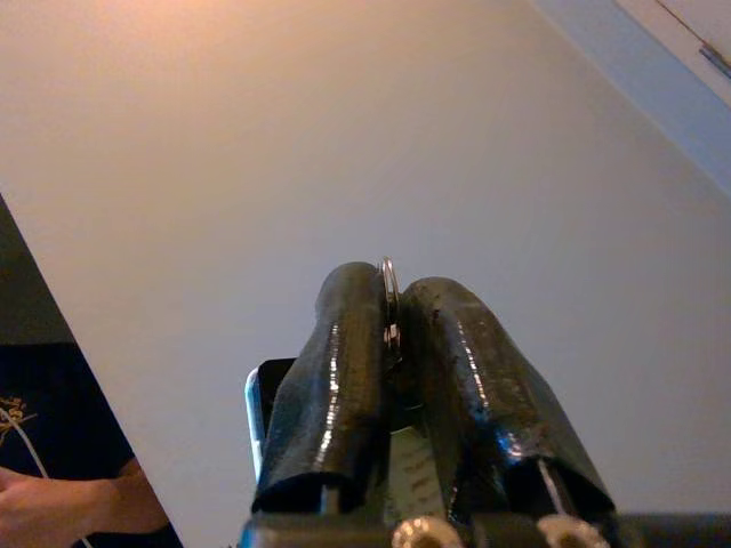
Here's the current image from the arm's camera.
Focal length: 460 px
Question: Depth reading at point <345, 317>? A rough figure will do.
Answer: ~7 centimeters

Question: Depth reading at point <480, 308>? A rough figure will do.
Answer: ~8 centimeters

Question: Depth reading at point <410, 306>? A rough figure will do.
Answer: ~9 centimeters

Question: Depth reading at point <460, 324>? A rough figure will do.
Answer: ~7 centimeters

